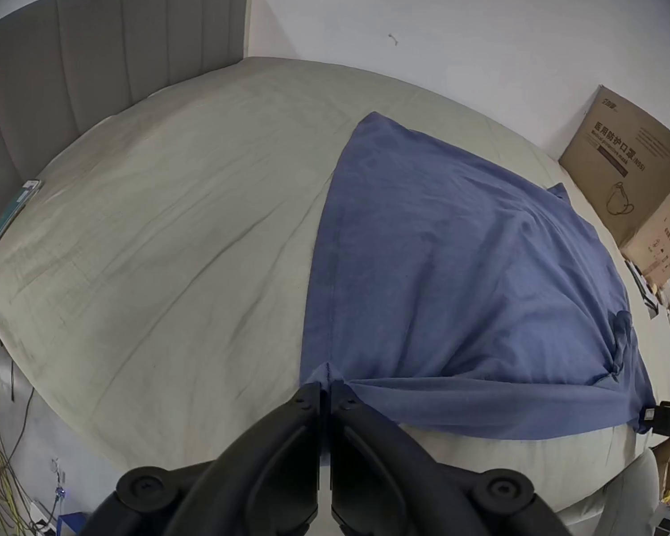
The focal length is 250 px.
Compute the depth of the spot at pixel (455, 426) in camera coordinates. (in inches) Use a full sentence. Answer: The distance from the camera to the spot at pixel (455, 426) is 5.5 in.
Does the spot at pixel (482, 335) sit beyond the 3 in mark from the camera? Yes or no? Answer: Yes.
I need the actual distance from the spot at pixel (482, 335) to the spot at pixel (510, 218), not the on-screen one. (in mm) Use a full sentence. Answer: The 3D distance between the spot at pixel (482, 335) and the spot at pixel (510, 218) comes to 196 mm.
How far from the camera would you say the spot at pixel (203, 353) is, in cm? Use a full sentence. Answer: Along the camera's viewing axis, the spot at pixel (203, 353) is 14.0 cm out.
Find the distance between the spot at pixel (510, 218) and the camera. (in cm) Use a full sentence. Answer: The depth of the spot at pixel (510, 218) is 28.6 cm.
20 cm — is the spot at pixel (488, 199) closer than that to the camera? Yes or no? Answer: No.
